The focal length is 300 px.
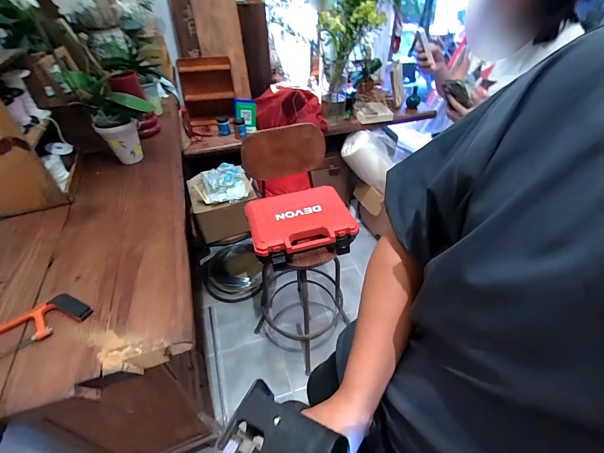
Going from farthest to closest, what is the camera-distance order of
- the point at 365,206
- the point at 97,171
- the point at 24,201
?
the point at 365,206 > the point at 97,171 > the point at 24,201

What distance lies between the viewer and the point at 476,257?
0.235 metres

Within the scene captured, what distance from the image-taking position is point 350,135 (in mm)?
1918

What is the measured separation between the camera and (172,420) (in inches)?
41.39

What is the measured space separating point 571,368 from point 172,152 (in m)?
1.325

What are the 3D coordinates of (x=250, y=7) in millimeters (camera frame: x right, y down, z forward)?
(-314, -1333, 1849)

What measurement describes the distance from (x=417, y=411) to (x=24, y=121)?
46.21 inches

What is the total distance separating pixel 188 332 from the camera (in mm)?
577

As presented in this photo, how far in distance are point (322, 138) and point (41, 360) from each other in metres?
1.036

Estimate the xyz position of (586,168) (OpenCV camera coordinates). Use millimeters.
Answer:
(170, -34, 182)

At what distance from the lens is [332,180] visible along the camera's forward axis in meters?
2.219

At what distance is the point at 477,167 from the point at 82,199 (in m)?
1.036

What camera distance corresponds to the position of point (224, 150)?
1.710 meters

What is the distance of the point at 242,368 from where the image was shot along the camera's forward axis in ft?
4.934

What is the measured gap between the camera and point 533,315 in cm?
20.4

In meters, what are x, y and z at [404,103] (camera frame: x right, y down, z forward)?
(0.684, -0.822, 2.037)

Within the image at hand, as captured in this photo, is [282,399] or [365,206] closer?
[282,399]

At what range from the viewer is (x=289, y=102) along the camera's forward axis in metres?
1.683

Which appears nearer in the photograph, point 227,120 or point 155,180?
point 155,180

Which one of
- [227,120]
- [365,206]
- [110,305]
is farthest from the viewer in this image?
[365,206]

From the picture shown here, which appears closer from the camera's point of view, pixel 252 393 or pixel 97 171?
pixel 252 393

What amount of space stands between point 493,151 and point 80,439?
1195mm

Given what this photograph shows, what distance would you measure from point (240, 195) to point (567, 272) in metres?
1.261
